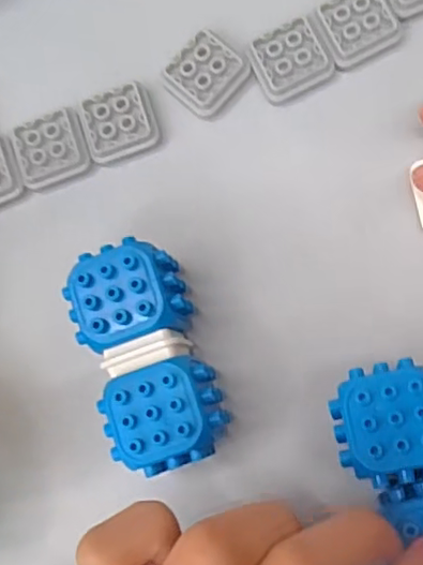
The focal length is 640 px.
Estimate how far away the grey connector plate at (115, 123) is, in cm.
24.5
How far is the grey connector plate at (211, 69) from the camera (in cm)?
24.4
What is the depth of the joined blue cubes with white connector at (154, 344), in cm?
22.0
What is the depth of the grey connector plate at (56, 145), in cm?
24.7
